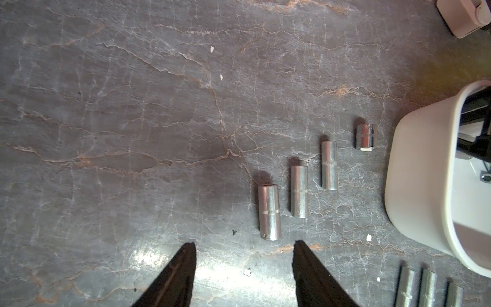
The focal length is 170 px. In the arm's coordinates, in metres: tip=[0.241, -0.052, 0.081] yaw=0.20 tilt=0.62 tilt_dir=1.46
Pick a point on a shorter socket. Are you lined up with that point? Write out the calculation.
Shorter socket: at (299, 188)
Going straight down, the gripper lands at: (227, 217)
Gap right in the picture ~ 0.069 m
Gap up in the picture ~ 0.026 m
Picture right, in the arm's axes = (cos(yaw), sin(yaw)) = (cos(0.20), sin(0.20)) = (0.980, 0.199)
Picture up, in the arm's axes = (-sin(yaw), cos(yaw)) = (-0.199, 0.980)
Move = gap right * picture right + gap up * picture up = 0.069 * (0.980, 0.199) + 0.026 * (-0.199, 0.980) = (0.062, 0.039) m
Target = tip + move = (0.241, -0.052) + (0.062, 0.039) = (0.303, -0.013) m
Distance to move = sqrt(0.062**2 + 0.039**2) = 0.073 m
Lined up (within 0.02 m)? 0.073 >= 0.02, so no
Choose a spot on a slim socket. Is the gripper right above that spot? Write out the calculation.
Slim socket: at (330, 150)
Going straight down, the gripper lands at: (227, 217)
Gap right in the picture ~ 0.106 m
Gap up in the picture ~ 0.061 m
Picture right, in the arm's axes = (cos(yaw), sin(yaw)) = (cos(0.20), sin(0.20)) = (0.980, 0.199)
Picture up, in the arm's axes = (-sin(yaw), cos(yaw)) = (-0.199, 0.980)
Move = gap right * picture right + gap up * picture up = 0.106 * (0.980, 0.199) + 0.061 * (-0.199, 0.980) = (0.092, 0.081) m
Target = tip + move = (0.241, -0.052) + (0.092, 0.081) = (0.333, 0.029) m
Distance to move = sqrt(0.092**2 + 0.081**2) = 0.123 m
Lined up (within 0.02 m)? 0.123 >= 0.02, so no
